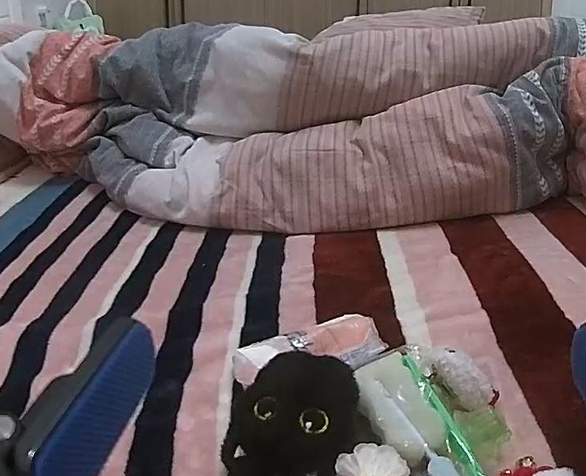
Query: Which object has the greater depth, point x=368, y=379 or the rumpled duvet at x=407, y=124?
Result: rumpled duvet at x=407, y=124
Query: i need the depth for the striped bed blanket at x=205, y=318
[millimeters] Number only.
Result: 459
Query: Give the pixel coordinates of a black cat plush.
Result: x=290, y=410
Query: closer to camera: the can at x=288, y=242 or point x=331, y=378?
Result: Can't see any can.
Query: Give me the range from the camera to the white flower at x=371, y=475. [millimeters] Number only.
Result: 264
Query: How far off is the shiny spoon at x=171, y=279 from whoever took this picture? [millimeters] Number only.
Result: Not in this picture.
